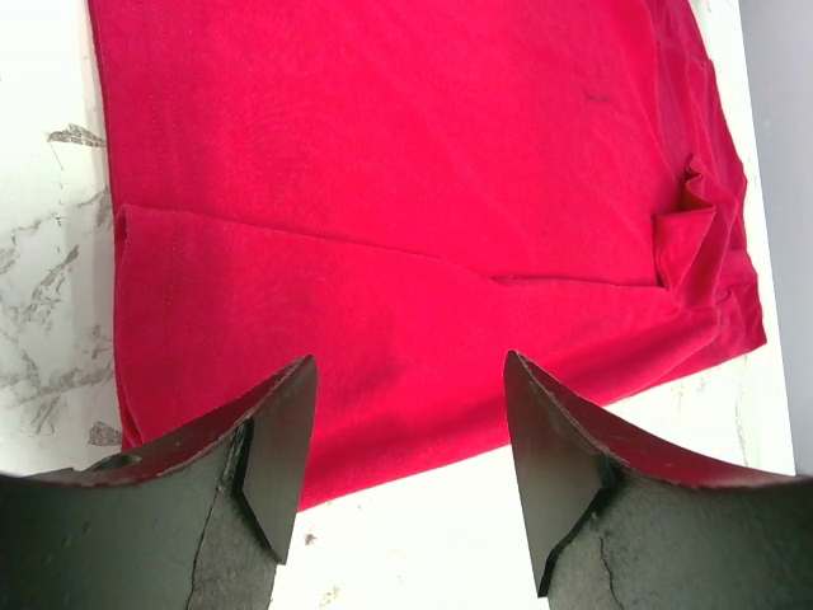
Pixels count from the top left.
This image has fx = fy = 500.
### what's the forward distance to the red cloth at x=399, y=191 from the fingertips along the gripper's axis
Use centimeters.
10.8

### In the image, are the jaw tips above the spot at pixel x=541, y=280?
no

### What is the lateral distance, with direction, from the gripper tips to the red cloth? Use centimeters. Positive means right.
-0.5

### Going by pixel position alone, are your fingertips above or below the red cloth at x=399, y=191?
below

